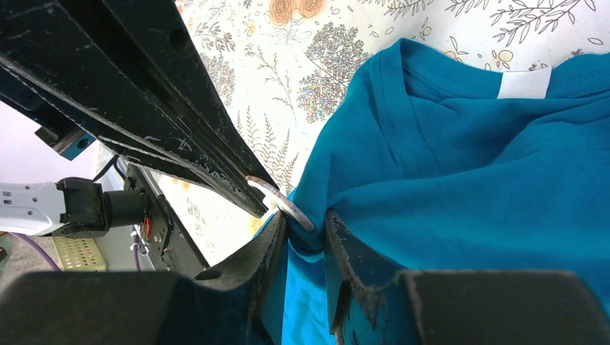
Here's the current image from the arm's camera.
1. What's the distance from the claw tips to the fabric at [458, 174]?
roughly 80 millimetres
